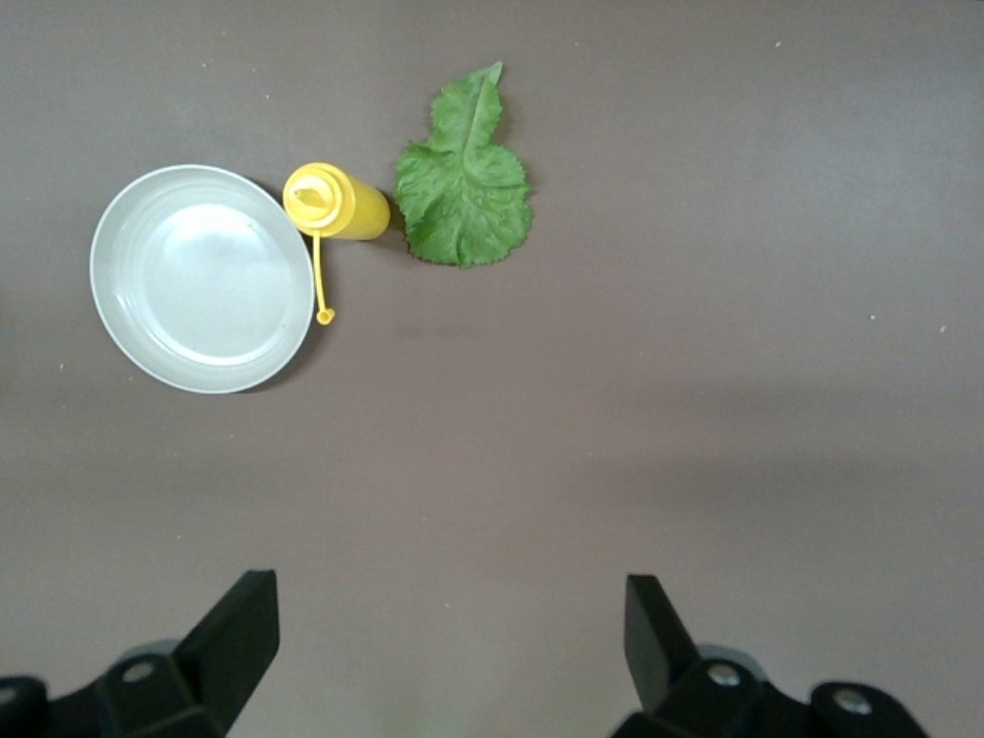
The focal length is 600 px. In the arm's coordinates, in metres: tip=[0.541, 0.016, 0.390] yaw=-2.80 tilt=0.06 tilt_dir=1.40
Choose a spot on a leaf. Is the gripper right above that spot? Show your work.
Leaf: at (463, 188)
Spot straight below the gripper: (493, 363)
Error right in the picture ≈ -0.023 m
Error up in the picture ≈ 0.155 m
Picture right, in the arm's axes = (cos(yaw), sin(yaw)) = (cos(-2.80), sin(-2.80)) = (-0.942, -0.335)
Picture up, in the arm's axes = (-sin(yaw), cos(yaw)) = (0.335, -0.942)
Move = error right × picture right + error up × picture up = -0.023 × (-0.942, -0.335) + 0.155 × (0.335, -0.942) = (0.074, -0.138) m
Goal = tip + move = (0.541, 0.016) + (0.074, -0.138) = (0.615, -0.122) m
Length of the move = √(0.074² + (-0.138)²) = 0.157 m
Lined up (within 0.02 m)? 0.157 ≥ 0.02, so no
